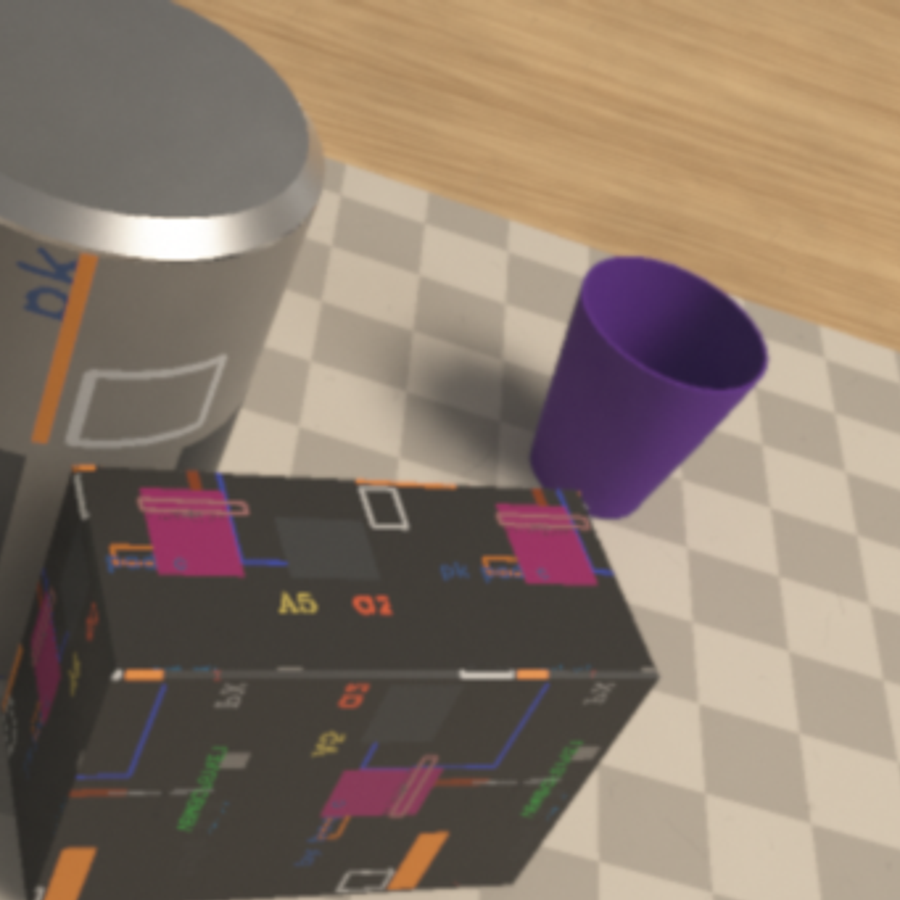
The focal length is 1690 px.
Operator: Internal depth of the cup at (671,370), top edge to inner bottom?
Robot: 1.9 inches
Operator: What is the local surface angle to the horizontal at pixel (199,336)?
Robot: 90°
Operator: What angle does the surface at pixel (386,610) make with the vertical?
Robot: 90°
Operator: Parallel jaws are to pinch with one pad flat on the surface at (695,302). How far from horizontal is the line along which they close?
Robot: 8°
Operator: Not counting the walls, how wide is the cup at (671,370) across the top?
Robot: 1.8 inches
